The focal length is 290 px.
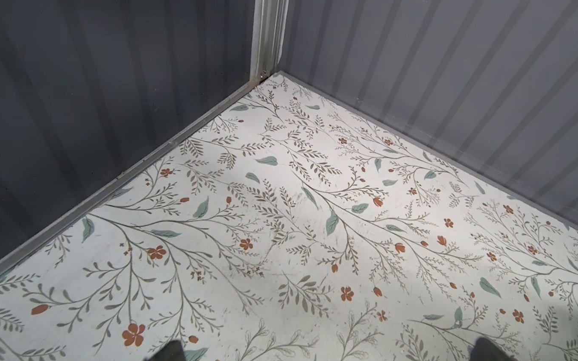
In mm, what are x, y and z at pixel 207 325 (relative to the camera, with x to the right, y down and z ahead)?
(-75, 130, 283)

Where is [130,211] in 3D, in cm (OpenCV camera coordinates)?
(-17.4, 3.3, 34.7)

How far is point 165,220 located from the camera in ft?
1.138

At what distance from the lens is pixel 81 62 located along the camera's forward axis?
0.324 m

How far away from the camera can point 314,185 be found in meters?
0.417

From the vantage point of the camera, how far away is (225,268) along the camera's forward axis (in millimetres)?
320

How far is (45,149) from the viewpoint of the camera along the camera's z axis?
331 millimetres

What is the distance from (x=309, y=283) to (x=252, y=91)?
13.77 inches

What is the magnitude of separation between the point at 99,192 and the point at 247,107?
0.782 ft

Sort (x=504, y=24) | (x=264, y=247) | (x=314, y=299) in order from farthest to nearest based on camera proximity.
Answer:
(x=504, y=24) > (x=264, y=247) > (x=314, y=299)

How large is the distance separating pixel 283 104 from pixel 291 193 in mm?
191

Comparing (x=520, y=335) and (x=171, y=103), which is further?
(x=171, y=103)

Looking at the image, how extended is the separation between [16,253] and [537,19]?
711 mm

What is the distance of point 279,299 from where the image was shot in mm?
307

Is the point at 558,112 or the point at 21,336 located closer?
the point at 21,336

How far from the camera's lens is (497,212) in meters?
0.447

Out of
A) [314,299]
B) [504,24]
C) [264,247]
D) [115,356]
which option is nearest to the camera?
[115,356]

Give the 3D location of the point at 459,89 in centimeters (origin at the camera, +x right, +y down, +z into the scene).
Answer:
(30.4, -15.0, 48.0)

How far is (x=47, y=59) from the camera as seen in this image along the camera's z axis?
0.297 m

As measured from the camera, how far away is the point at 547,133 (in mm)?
442

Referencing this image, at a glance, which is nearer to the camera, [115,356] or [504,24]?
[115,356]

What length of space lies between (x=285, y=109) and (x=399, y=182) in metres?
0.230

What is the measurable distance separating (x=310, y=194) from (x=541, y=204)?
484 millimetres
